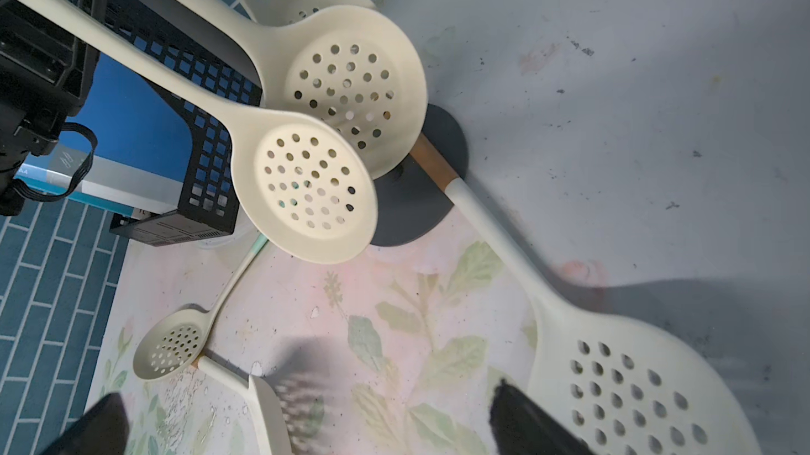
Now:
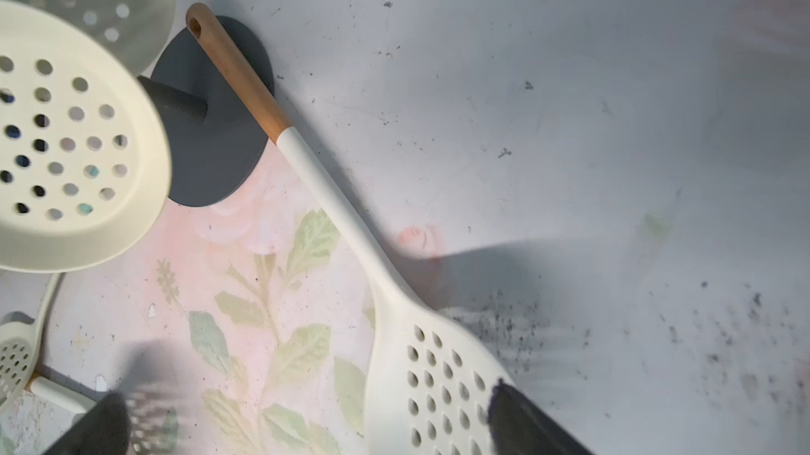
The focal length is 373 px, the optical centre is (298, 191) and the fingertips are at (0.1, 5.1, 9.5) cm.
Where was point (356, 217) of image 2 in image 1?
[518, 249]
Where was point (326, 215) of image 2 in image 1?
[489, 246]
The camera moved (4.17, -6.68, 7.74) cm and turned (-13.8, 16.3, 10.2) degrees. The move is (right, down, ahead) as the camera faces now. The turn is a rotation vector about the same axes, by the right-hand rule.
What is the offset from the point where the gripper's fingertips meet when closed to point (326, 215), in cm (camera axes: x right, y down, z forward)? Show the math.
In image 1: (489, 246)
Lens distortion: small
Corrected for the turn = (489, 246) rotated by (13.8, -16.3, -10.2) degrees = (368, 132)
Disparity in y = 132 - 215 = -83 px
Pixels from centre = 132 - 191 = -59 px
Depth = (focal length * move down - pixels from centre * move ahead) / disparity = (373 * (-6.68) - (-59) * 7.74) / (-83) = (-2491.64 - (-456.66)) / (-83) = -2034.98 / (-83) = 24.5 cm
Right of the camera = (x - centre x) * depth / focal length = (326 - 298) * 24.5 / 373 = 1.8 cm
Down from the camera = (y - centre y) * depth / focal length = (215 - 191) * 24.5 / 373 = 1.6 cm
Offset = (right, down, depth) - fingertips = (1.8, 1.6, 24.5) - (0.1, 5.1, 9.5) = (1.7, -3.5, 15.0) cm
Would the fingertips close on that exact spot? no
